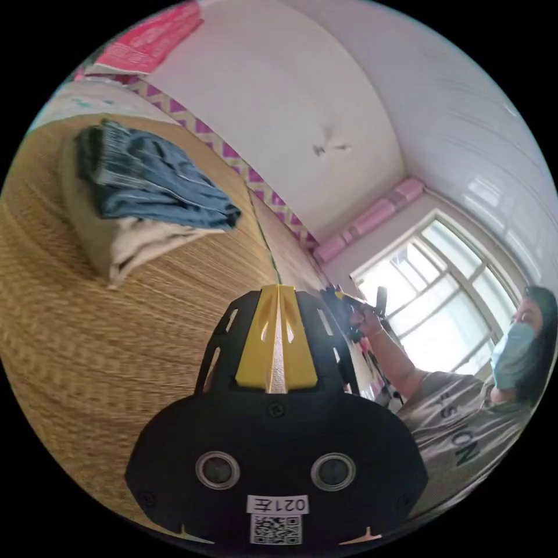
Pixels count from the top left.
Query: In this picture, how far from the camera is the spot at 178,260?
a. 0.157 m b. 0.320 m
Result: b
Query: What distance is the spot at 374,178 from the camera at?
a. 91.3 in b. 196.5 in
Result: a
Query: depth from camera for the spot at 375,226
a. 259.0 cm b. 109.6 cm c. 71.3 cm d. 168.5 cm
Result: a
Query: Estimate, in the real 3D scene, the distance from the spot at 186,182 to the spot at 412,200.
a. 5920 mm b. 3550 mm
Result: b
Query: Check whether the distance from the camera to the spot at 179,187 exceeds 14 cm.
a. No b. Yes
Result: b
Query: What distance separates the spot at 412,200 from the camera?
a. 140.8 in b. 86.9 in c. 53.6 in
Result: b
